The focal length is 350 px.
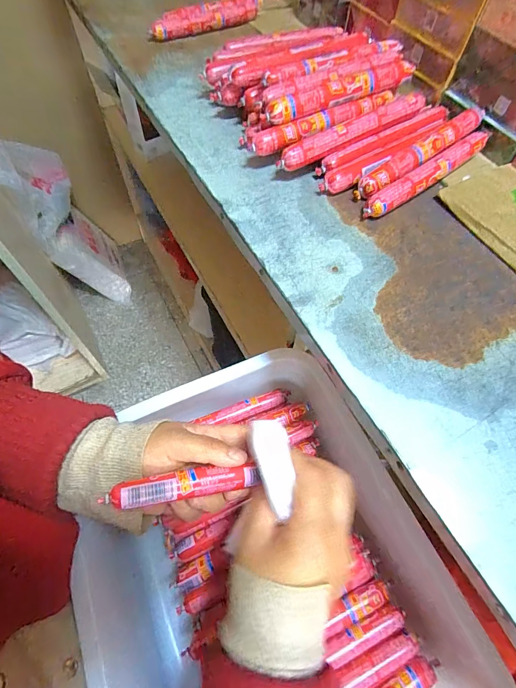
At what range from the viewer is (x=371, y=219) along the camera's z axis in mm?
307

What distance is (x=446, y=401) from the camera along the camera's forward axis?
22.5 centimetres

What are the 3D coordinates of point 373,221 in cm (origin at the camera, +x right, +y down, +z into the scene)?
(10.1, -10.7, 30.7)

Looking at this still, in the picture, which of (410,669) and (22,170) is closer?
(410,669)

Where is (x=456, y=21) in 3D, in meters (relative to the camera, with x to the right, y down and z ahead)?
(0.199, -0.323, 0.353)

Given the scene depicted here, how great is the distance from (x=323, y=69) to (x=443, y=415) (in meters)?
0.33

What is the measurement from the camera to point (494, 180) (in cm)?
33.0

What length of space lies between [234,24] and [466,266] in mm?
489

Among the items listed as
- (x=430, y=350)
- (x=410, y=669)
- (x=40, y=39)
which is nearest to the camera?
(x=430, y=350)

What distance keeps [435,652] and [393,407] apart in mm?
229

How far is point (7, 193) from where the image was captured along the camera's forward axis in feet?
2.75

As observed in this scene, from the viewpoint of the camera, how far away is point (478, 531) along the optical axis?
0.19 m

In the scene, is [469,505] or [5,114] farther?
[5,114]

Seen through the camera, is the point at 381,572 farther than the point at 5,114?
No

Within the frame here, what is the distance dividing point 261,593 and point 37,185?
1046 mm

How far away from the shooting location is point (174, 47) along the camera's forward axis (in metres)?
0.46

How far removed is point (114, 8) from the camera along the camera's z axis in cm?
51.2

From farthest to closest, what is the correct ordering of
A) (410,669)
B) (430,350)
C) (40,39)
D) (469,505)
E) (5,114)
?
(5,114)
(40,39)
(410,669)
(430,350)
(469,505)

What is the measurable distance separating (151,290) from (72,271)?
0.28 meters

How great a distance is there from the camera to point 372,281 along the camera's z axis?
0.895 ft

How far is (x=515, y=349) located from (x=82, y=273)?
1109 mm

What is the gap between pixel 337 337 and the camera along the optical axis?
0.806 feet

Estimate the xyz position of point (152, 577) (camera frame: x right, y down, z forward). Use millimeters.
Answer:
(-104, 231, 348)
